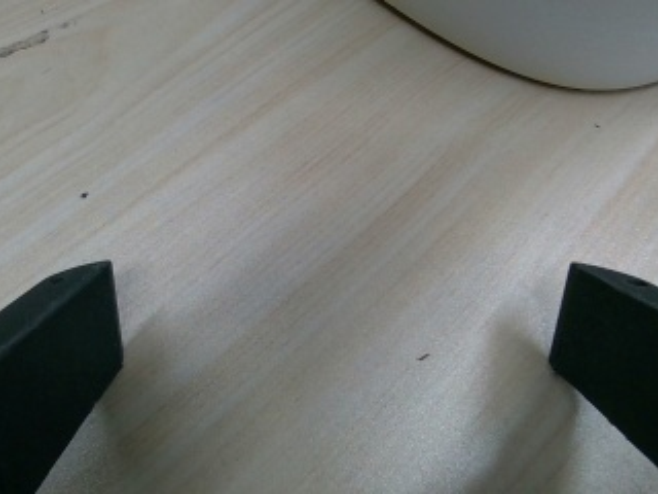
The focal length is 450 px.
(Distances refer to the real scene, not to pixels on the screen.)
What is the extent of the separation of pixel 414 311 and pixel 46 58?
134 mm

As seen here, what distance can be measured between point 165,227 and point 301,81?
0.201ft

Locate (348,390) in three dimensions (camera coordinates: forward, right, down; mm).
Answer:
(95, 4, 30)

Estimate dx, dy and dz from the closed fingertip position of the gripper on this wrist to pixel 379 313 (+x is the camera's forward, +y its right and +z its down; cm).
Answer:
(-1.1, 1.0, 0.8)

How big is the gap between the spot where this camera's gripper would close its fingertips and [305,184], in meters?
0.026

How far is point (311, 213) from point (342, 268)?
0.67 inches

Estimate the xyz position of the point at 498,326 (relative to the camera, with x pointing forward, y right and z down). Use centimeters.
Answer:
(10.4, 3.8, 1.8)

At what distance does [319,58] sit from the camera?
139 mm

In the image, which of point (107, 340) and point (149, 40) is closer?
point (107, 340)

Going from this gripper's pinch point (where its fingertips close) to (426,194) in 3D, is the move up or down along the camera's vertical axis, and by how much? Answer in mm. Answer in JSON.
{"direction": "up", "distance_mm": 21}

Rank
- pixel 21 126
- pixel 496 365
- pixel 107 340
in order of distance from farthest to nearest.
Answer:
pixel 21 126 → pixel 496 365 → pixel 107 340

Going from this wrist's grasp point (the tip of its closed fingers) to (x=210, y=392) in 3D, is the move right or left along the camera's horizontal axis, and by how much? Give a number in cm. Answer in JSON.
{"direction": "left", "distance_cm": 2.6}

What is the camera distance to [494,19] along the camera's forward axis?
12.7 centimetres

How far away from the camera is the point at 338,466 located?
3.47 inches

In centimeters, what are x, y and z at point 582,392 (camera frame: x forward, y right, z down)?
(8.8, 4.8, 2.8)

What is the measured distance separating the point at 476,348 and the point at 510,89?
8.2 centimetres

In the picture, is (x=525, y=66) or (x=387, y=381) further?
(x=525, y=66)

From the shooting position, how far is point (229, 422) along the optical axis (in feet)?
0.296

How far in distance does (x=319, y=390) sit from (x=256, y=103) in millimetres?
82

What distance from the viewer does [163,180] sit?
11.6 centimetres

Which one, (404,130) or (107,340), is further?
(404,130)

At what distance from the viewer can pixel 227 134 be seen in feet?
0.406

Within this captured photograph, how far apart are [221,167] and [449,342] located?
0.072 meters

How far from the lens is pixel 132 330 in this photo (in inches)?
3.83

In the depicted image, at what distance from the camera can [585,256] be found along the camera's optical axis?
0.113m

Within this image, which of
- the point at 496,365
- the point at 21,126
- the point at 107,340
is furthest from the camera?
the point at 21,126

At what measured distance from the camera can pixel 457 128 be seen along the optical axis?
130 millimetres
